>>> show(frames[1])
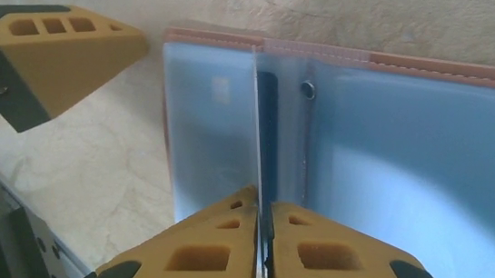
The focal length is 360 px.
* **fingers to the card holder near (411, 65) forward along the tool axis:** 3.2 centimetres.
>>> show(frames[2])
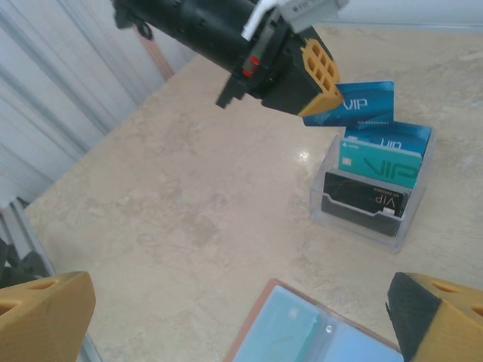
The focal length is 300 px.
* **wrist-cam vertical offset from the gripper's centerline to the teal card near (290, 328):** 19.8 centimetres down.
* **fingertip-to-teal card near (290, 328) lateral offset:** 5.0 centimetres to the right.
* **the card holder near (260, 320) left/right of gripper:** Right.
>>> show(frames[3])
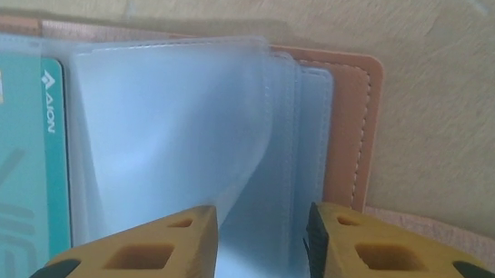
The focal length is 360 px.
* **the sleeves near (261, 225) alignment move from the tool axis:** 0.1 centimetres to the left and 0.9 centimetres down.
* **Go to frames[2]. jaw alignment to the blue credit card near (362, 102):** 10.7 centimetres to the right and 1.5 centimetres up.
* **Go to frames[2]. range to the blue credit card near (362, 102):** 26.5 centimetres.
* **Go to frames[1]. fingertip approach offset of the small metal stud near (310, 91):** 4.5 centimetres.
